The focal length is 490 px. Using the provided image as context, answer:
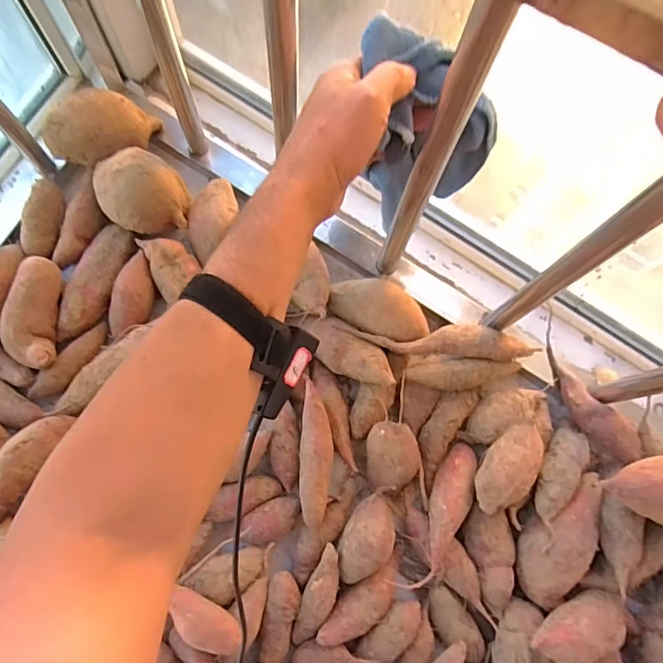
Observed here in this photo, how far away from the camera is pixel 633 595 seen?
1.700 feet

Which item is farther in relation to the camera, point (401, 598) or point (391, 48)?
point (401, 598)

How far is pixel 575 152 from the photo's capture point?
1.669 ft

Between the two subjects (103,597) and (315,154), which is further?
(315,154)

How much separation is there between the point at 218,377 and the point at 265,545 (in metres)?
0.29

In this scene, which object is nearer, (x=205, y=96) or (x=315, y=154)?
(x=315, y=154)

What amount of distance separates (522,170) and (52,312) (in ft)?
1.67

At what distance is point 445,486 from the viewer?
0.48 meters

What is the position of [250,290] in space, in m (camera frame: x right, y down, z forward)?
(-0.049, -0.023, 0.290)

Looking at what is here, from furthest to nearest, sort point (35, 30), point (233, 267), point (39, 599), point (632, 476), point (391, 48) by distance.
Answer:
point (35, 30), point (632, 476), point (391, 48), point (233, 267), point (39, 599)

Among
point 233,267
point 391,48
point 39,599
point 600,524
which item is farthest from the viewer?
point 600,524

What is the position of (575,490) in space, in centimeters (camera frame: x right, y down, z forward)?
(23.2, 15.6, 49.0)

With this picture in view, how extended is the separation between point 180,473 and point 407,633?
1.104 feet

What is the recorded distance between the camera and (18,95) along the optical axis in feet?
1.90

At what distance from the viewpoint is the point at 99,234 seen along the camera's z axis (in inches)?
21.61

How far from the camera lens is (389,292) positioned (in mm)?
512

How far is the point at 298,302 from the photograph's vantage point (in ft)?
1.68

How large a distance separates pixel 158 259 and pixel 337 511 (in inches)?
12.80

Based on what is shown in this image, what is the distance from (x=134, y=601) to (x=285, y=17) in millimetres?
356

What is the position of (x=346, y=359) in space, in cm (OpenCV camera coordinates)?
(1.2, 3.1, 50.5)

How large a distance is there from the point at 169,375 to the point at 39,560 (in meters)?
0.10

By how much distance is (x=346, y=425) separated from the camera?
20.02 inches

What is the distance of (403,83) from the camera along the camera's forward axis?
14.25 inches
